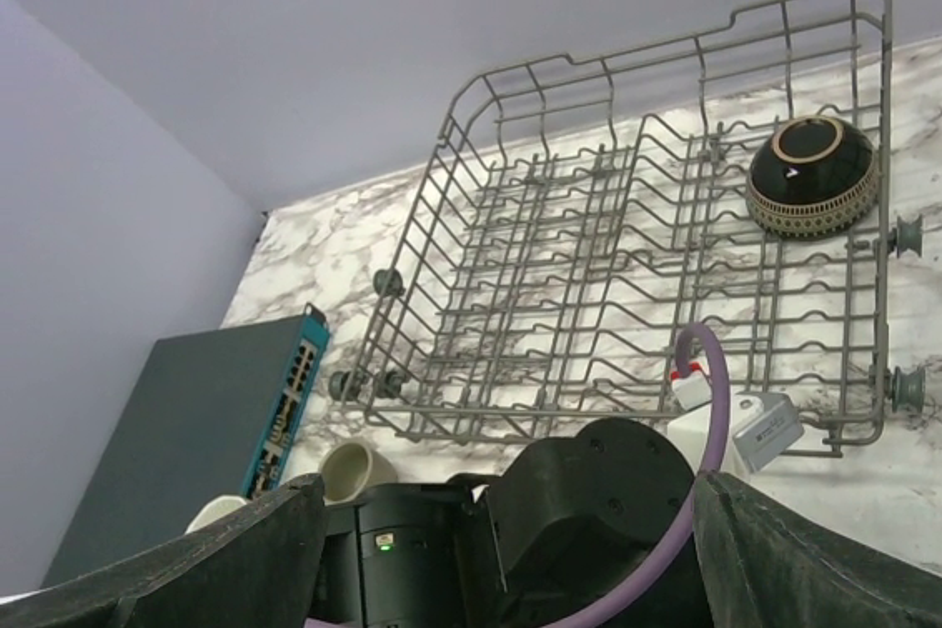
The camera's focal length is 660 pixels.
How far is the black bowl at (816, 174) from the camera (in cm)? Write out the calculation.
Actual size ≈ 9.7 cm
Opposite edges: (812, 117), (812, 235)
Apparent size = 235 - 117 = 118 px
Depth = focal length × actual size / apparent size = 660 × 9.7 / 118 = 54.3 cm
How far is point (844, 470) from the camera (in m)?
0.471
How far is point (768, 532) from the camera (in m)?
0.107
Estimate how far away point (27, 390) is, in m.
0.767
